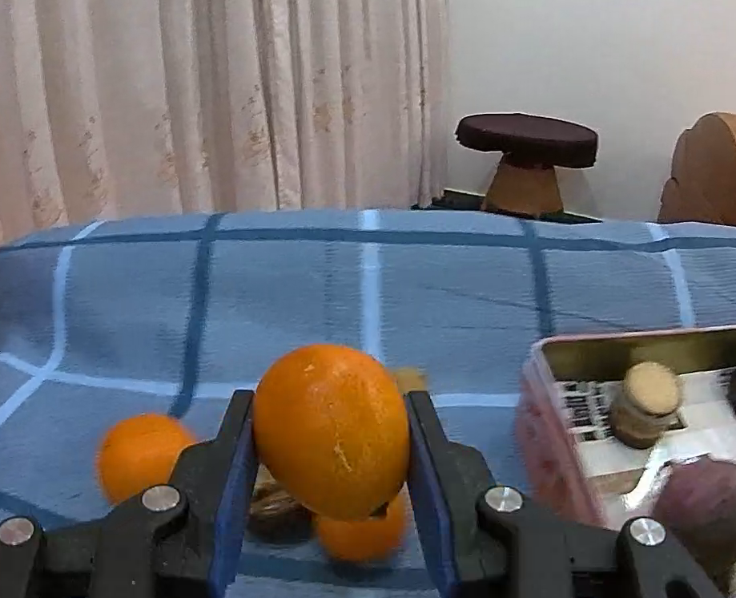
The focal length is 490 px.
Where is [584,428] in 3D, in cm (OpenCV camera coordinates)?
(11.0, 6.5, 22.6)

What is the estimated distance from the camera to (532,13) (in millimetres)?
2032

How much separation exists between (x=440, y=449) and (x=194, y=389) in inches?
7.92

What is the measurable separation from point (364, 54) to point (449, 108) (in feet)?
2.586

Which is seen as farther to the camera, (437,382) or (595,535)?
(437,382)

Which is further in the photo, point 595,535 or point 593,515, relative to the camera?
point 593,515

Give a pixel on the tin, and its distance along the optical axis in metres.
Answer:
(542,448), 0.192 metres

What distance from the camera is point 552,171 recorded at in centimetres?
196.1

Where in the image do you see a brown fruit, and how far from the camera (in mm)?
(278, 510), 176 mm

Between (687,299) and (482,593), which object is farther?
(687,299)

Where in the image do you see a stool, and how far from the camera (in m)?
(526, 151), 1.842 m

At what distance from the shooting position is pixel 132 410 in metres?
0.243

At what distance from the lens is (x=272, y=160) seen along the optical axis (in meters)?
1.425

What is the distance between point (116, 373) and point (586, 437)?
0.267 m

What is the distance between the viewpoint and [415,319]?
284 mm

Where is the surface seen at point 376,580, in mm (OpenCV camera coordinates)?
(5, 107, 165)

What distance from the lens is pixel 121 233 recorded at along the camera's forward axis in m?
0.311

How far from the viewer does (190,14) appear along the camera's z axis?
3.314ft

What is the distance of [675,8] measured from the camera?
1.671 metres

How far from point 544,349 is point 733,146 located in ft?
4.140
